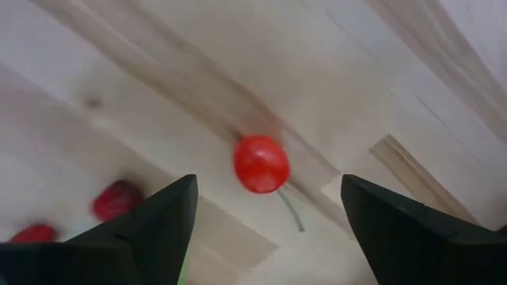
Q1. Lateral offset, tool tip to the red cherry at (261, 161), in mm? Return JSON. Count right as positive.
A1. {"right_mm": -7}

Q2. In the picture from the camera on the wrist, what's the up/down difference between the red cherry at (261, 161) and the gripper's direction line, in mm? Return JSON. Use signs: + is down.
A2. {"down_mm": -11}

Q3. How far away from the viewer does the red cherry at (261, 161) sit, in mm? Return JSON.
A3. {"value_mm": 107}

